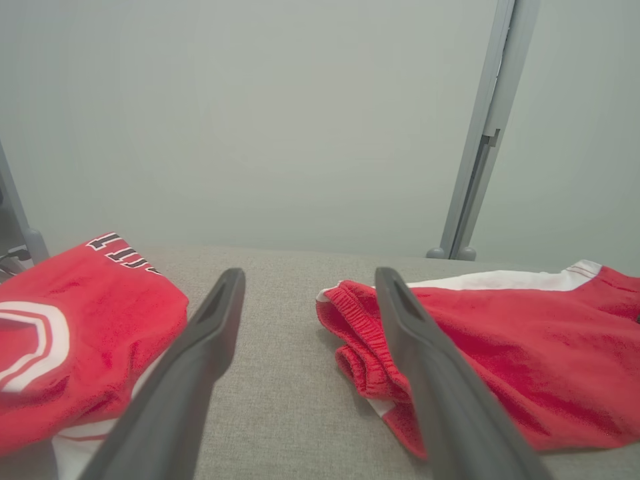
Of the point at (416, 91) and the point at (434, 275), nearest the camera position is the point at (434, 275).
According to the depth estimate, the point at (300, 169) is 26.6 inches from the camera.
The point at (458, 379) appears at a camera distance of 2.7 inches.
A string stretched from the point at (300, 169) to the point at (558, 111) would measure 20.3 inches.
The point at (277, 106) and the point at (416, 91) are 10.3 inches apart.
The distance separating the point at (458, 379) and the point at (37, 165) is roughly 34.4 inches.
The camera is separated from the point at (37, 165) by 25.9 inches.
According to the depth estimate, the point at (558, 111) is 24.8 inches from the camera.
